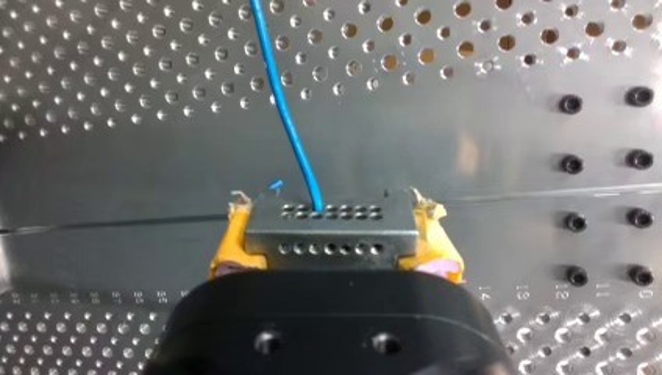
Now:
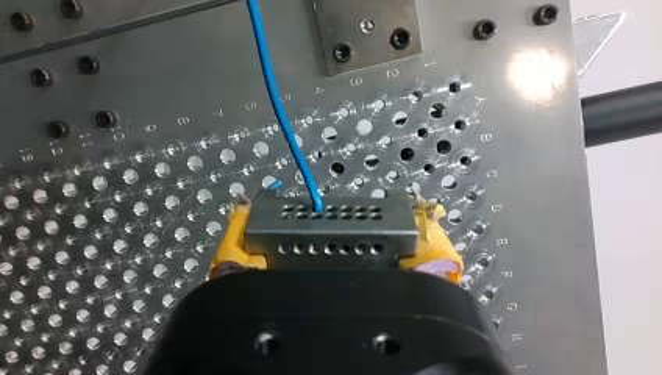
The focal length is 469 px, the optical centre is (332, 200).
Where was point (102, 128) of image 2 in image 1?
[628, 280]
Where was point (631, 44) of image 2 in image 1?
out of view
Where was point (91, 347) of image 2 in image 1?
out of view
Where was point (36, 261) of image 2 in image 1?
out of view
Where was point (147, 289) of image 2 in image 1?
out of view
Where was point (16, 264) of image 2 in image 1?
out of view
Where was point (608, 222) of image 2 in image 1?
out of view
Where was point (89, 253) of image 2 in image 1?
out of view
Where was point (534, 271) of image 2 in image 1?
out of view
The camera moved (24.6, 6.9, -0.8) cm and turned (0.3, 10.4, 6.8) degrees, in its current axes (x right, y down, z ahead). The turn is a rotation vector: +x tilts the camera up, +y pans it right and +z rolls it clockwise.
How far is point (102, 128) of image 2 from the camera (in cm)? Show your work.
Same point in image 1: (628, 280)
Lens distortion: small
Without the rotation = (628, 280) rotated by (-0.3, -10.4, -6.8) degrees = (527, 248)
Disparity in x = 527 - 102 = 425 px
Pixels from centre = 527 - 332 = 195 px
Depth = (focal length * move right - pixels from centre * move ahead) / disparity = (469 * 24.6 - 195 * (-0.8)) / 425 = (11537.4 - (-156)) / 425 = 11693.4 / 425 = 27.5 cm
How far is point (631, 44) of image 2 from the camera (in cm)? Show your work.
Same point in image 1: out of view, so can't triangulate
Depth ≈ 27.6 cm
